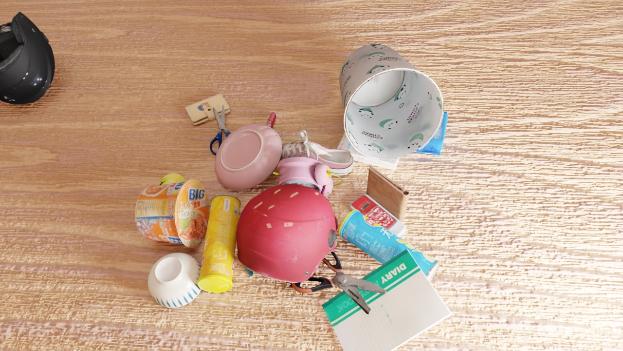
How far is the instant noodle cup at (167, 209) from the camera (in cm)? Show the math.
Edges: (134, 213), (209, 213)
Actual size across the view ≈ 16.7 cm
Size in pixels = 209 - 134 = 75 px
Focal length ≈ 450 px
Depth = focal length * actual size / size in pixels = 450 * 16.7 / 75 = 100.2 cm
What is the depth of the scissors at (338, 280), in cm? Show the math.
Edges: (290, 284), (385, 292)
Actual size across the view ≈ 19.4 cm
Size in pixels = sqrt((385 - 290)^2 + (292 - 284)^2) = 95 px
Depth = focal length * actual size / size in pixels = 450 * 19.4 / 95 = 91.9 cm
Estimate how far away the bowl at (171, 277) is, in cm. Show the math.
Edges: (174, 252), (174, 308)
Actual size across the view ≈ 11.6 cm
Size in pixels = 308 - 252 = 56 px
Depth = focal length * actual size / size in pixels = 450 * 11.6 / 56 = 93.2 cm
